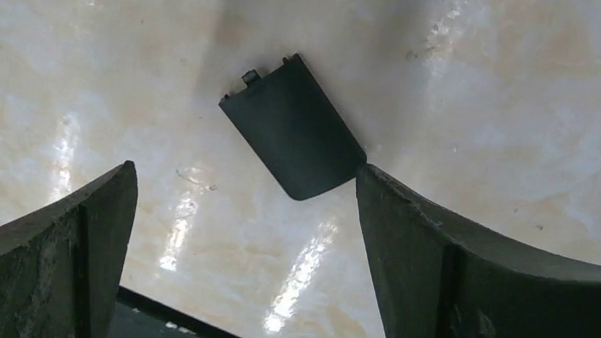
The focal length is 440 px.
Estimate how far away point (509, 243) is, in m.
0.08
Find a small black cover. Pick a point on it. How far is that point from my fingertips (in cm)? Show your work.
Where the fingertips would meet: at (245, 173), depth ≈ 14.9 cm
Small black cover: at (282, 114), depth ≈ 17.2 cm
Forward = object depth - fingertip depth = 17.2 - 14.9 = 2.3 cm
Right of the fingertips ≈ 1.4 cm
Down from the fingertips ≈ -2.0 cm
Distance = √(forward² + right² + down²) = √(2.3² + 1.4² + (-2.0)²) = 3.4 cm
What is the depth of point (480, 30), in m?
0.15
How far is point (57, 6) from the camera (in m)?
0.18
